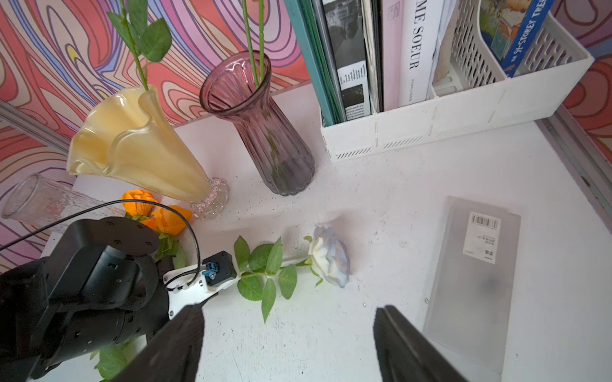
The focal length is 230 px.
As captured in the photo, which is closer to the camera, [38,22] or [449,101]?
[449,101]

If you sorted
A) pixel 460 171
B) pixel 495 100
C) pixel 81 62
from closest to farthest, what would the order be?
pixel 495 100 < pixel 460 171 < pixel 81 62

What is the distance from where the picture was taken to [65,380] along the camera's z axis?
1.324ft

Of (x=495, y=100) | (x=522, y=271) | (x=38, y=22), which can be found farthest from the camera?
(x=38, y=22)

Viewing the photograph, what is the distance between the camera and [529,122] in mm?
375

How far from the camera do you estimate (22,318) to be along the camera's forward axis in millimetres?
179

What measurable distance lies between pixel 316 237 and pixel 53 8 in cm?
66.6

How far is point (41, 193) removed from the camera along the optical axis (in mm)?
356

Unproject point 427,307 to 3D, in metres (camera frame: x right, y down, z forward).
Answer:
(0.155, 0.140, 0.308)

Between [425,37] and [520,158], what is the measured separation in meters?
0.226

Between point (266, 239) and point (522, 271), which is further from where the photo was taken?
point (266, 239)

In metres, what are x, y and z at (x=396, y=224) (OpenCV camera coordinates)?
(0.138, 0.048, 0.363)

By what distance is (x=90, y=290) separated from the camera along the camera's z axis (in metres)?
0.194

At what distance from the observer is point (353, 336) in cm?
31.6

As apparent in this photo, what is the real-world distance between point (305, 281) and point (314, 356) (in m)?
0.092

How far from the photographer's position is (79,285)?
18.8 cm

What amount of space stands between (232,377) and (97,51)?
69.0 centimetres

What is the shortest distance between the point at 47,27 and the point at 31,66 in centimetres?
13.2

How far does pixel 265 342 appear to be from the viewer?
13.49 inches

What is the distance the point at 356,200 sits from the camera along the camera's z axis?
1.306ft

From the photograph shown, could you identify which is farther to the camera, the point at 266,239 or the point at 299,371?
the point at 266,239

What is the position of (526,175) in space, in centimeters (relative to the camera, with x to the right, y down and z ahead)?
(31.0, -2.1, 34.4)

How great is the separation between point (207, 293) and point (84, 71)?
2.102 feet
